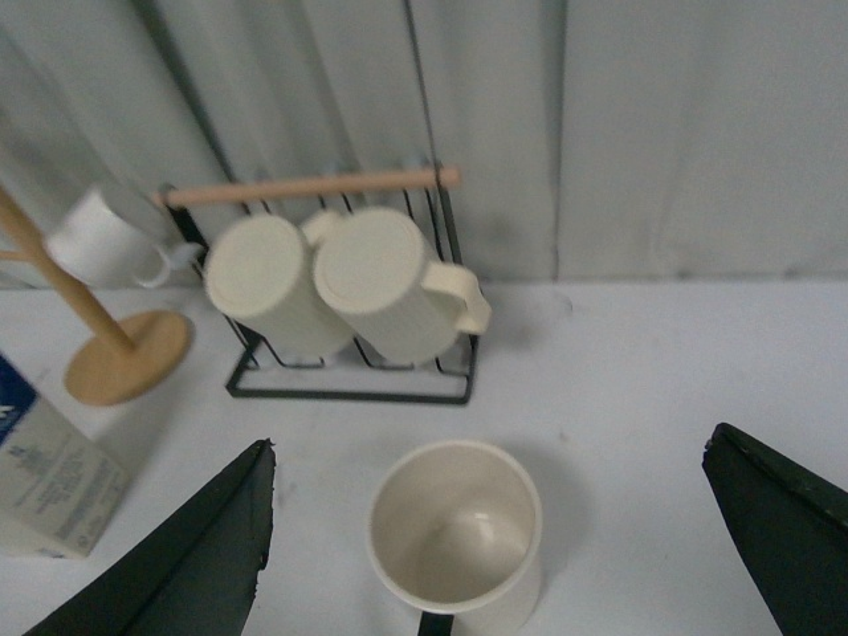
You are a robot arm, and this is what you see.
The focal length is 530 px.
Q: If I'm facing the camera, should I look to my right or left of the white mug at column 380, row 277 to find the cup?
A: right
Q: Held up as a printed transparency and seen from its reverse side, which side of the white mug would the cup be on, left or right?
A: right
